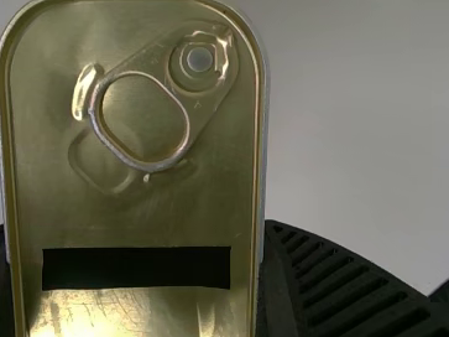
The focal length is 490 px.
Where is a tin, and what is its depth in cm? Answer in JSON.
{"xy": [130, 91], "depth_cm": 9.4}
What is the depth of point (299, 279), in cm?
9.6
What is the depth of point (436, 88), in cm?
26.2
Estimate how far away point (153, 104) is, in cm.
9.5
